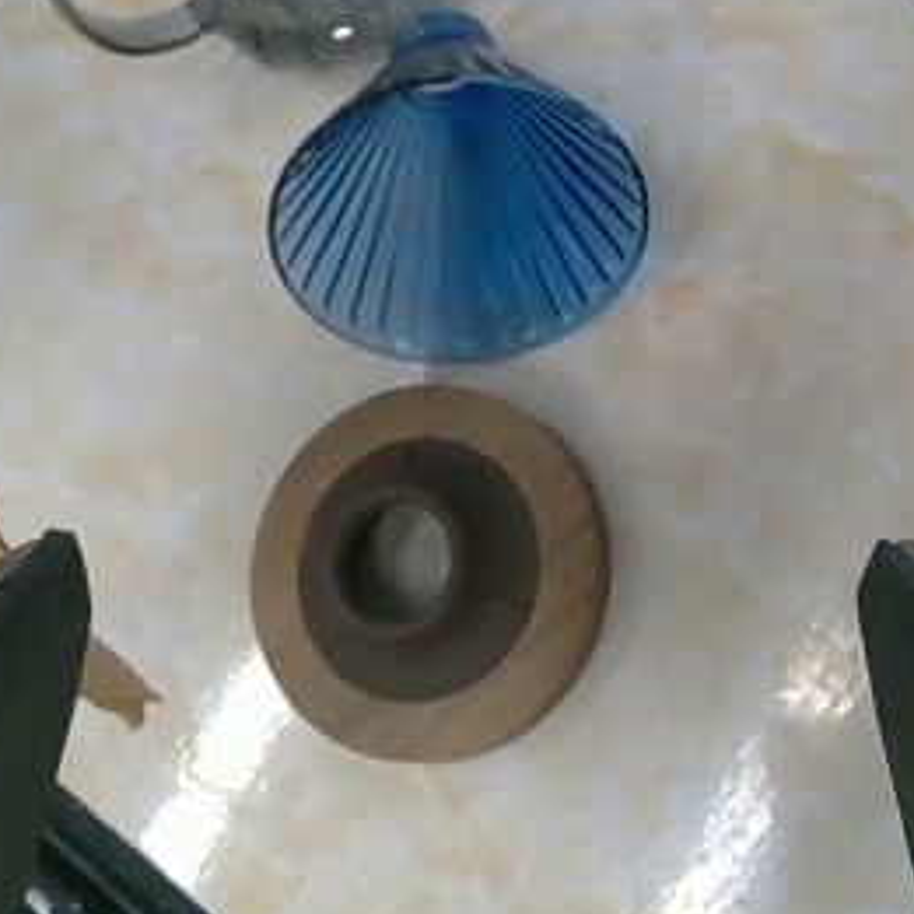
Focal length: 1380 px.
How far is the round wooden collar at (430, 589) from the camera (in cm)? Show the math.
Physical size ≈ 9.8 cm
Edges: (430, 386), (430, 761)
Apparent size = 761 − 386 = 375 px
Depth = focal length × physical size ÷ apparent size = 1380 × 9.8 ÷ 375 = 36.1 cm
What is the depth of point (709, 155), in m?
0.38
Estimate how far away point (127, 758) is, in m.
0.39
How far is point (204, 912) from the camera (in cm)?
37.4
